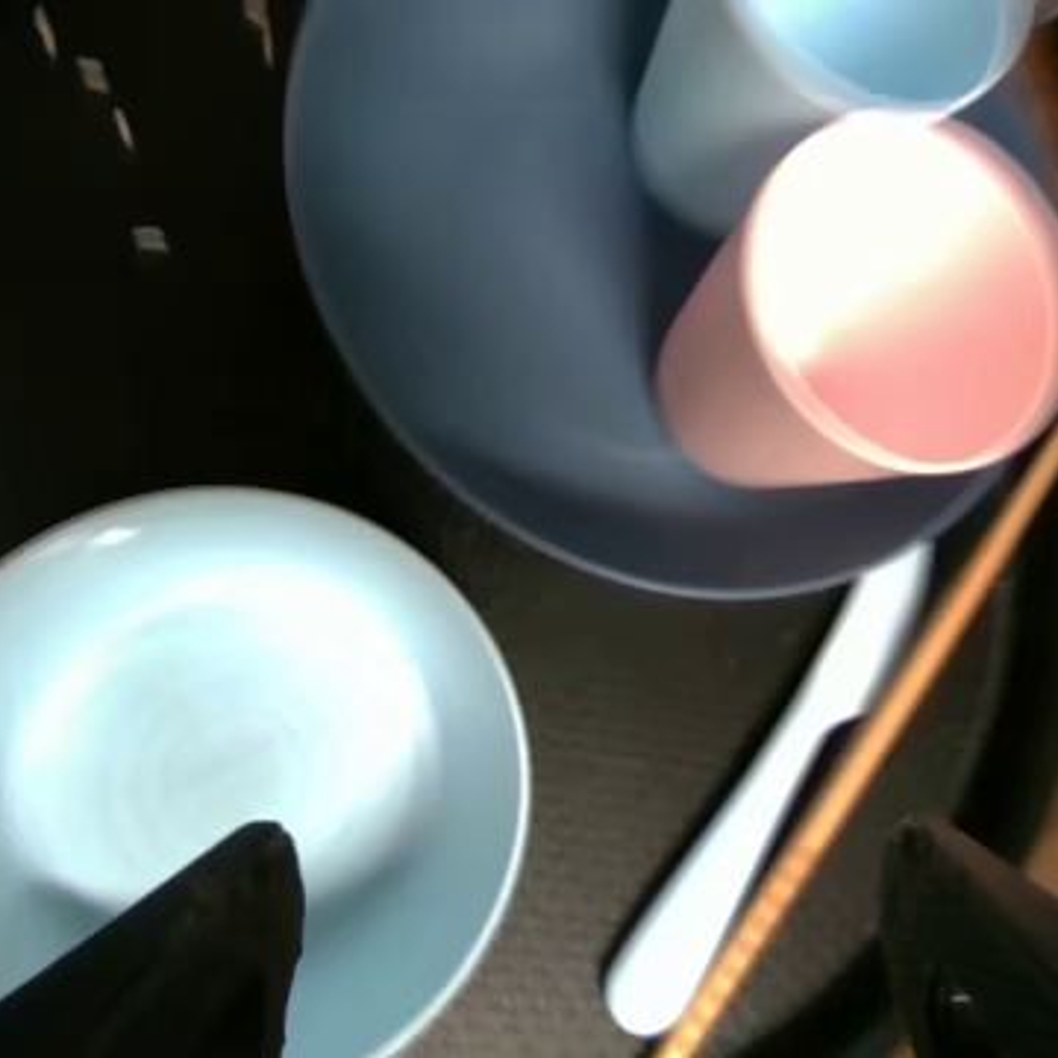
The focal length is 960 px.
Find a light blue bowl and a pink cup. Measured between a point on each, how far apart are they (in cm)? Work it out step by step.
Light blue bowl: at (213, 665), depth: about 22.4 cm
Pink cup: at (871, 354), depth: about 22.6 cm
Gap in the image plane: about 17.2 cm
Depth gap = 22.6 - 22.4 = 0.2 cm
Straight-line distance = sqrt(gap in the image plane^2 + depth gap^2) = sqrt(17.2^2 + 0.2^2) = 17.2 cm
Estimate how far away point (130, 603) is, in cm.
21.2
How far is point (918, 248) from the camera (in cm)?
21.6
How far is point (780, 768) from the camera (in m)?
0.258
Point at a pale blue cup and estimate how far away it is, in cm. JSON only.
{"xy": [768, 63], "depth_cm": 19.7}
